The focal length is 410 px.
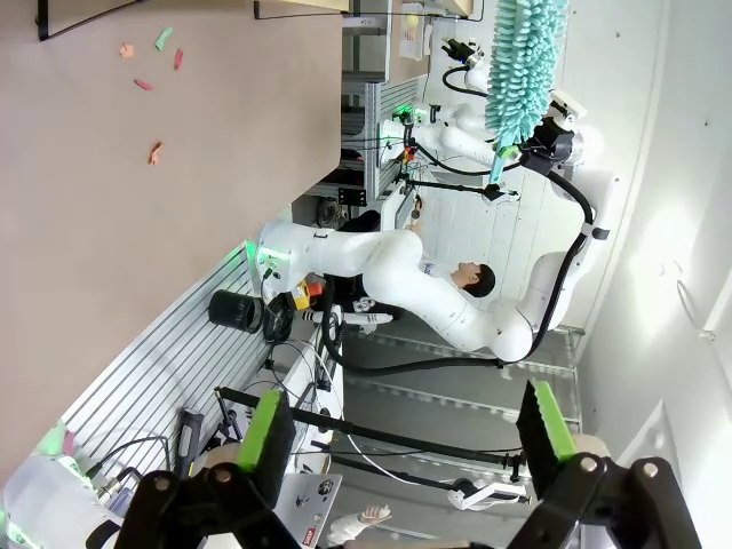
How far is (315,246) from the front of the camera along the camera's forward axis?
0.956m

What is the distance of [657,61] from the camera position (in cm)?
235.3

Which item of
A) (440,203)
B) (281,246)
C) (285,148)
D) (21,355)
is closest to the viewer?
(21,355)

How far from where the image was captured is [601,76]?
8.551 feet

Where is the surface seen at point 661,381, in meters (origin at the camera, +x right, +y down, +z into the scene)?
(1.810, 0.561, 2.114)

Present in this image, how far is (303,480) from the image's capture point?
3.574 feet

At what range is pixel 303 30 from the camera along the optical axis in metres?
0.748

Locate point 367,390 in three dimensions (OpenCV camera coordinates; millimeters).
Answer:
(-47, 793, 3255)

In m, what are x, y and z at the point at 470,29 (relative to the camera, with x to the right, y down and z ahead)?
(0.754, -2.043, 2.700)

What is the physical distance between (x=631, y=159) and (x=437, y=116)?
1.950m

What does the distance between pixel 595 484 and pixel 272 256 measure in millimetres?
914

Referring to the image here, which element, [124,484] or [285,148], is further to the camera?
[285,148]

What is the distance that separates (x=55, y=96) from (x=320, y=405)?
4.299 feet

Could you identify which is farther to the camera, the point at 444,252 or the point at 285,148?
the point at 444,252

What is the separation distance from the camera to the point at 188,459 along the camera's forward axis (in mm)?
777

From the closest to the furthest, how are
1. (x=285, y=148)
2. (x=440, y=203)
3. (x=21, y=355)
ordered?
(x=21, y=355)
(x=285, y=148)
(x=440, y=203)

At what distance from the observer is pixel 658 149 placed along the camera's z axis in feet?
8.403

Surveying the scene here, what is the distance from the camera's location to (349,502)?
2550 millimetres

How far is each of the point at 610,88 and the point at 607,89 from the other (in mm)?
23

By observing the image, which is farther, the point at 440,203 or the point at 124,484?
the point at 440,203

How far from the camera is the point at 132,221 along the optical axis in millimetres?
440

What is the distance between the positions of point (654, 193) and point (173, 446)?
131.67 inches

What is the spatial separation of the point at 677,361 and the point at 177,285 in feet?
8.430
